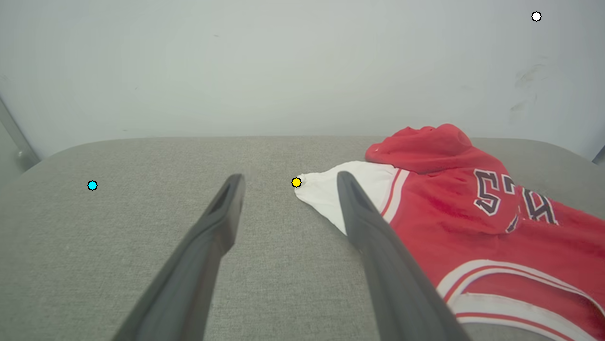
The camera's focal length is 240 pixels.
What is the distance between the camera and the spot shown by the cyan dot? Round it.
12 inches
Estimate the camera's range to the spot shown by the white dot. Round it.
21 inches
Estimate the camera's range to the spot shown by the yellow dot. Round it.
13 inches
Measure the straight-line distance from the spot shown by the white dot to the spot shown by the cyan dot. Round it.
39 inches
